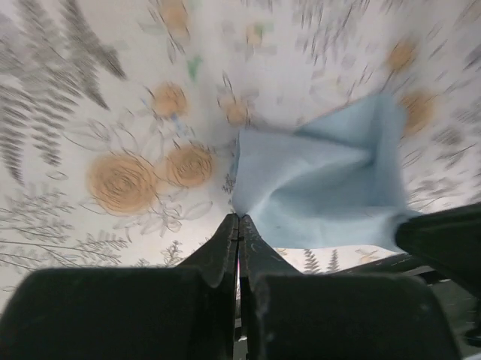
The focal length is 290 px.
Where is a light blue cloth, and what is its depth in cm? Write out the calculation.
Location: (321, 185)
Edge pixels: (314, 120), (329, 246)
Span in the image = √((329 - 314)² + (246 - 120)²) = 127 px
True span ≈ 8.1 cm
Depth = focal length × true span / span in the image = 290 × 8.1 / 127 = 18.5 cm
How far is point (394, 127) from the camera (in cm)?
18.5
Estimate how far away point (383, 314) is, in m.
0.031
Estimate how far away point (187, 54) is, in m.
0.154
